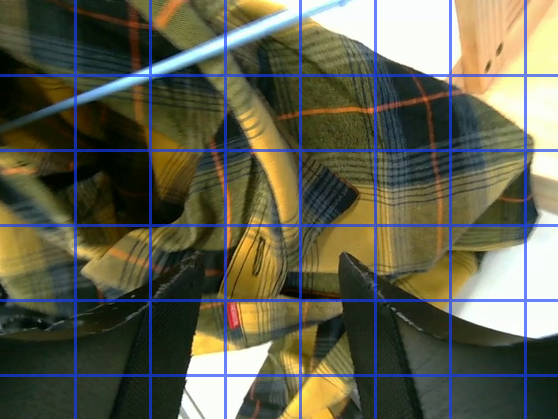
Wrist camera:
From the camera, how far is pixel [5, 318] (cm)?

37 cm

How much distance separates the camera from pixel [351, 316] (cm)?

13 cm

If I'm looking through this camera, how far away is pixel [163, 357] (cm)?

10 cm

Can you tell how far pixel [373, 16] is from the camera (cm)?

48 cm

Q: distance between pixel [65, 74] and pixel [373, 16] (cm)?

48 cm

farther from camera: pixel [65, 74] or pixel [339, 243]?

Pixel [339, 243]

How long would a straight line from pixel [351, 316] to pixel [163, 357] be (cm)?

7 cm

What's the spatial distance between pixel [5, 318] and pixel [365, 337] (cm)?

43 cm

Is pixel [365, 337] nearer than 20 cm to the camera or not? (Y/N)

Y

